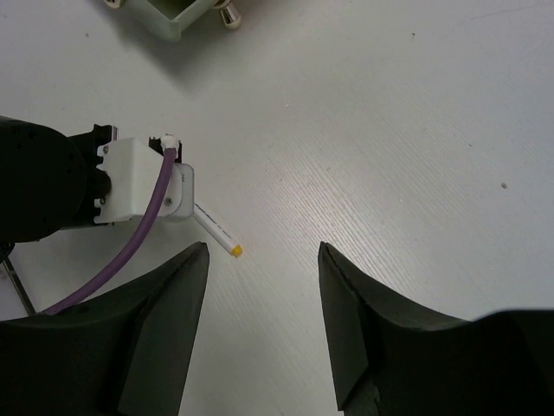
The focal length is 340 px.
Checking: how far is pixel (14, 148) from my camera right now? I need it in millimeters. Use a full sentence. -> The estimated depth of pixel (14, 148) from the camera is 146 millimeters.
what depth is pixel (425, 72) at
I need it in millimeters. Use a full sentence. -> Pixel (425, 72) is at a depth of 395 millimeters.
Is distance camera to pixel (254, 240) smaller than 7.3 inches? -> No.
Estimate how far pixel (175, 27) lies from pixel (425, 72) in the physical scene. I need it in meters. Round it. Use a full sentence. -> The Euclidean distance from pixel (425, 72) to pixel (175, 27) measures 0.28 meters.
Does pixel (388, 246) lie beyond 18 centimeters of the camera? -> Yes.
